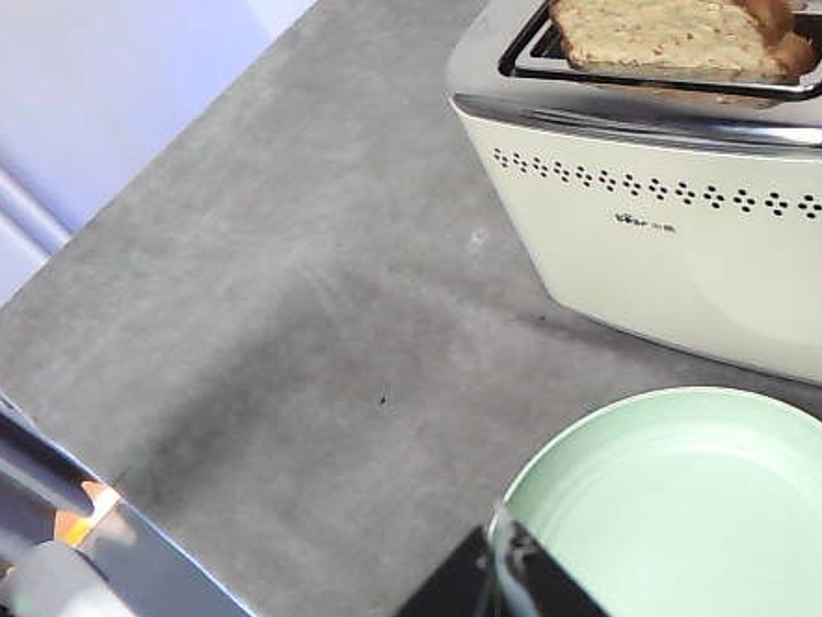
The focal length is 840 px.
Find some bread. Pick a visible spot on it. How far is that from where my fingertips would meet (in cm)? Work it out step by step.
Where the fingertips would meet: at (499, 545), depth ≈ 13.4 cm
Bread: at (668, 10), depth ≈ 33.2 cm
Ahead = object depth - fingertip depth = 33.2 - 13.4 = 19.8 cm
Right of the fingertips ≈ 6.6 cm
Down from the fingertips ≈ -17.3 cm
Total distance = sqrt(ahead^2 + right^2 + down^2) = sqrt(19.8^2 + 6.6^2 + (-17.3)^2) = 27.1 cm
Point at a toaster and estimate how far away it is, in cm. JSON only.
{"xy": [813, 227], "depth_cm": 34.0}
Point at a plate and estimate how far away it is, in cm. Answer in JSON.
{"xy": [722, 525], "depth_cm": 42.0}
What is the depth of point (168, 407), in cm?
63.6
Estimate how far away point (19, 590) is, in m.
0.582
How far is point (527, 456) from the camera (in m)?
0.489
